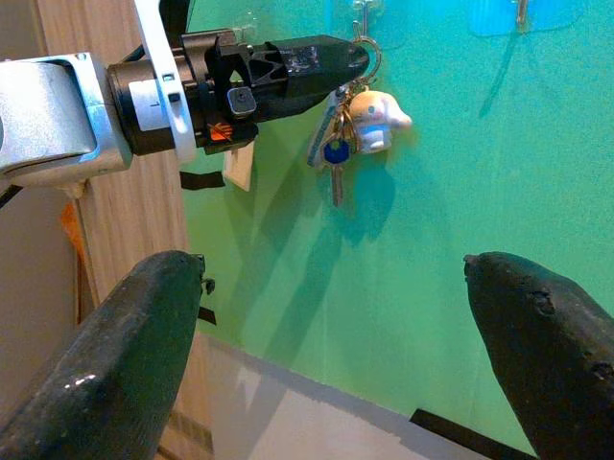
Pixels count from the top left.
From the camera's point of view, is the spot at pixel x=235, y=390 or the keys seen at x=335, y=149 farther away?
the spot at pixel x=235, y=390
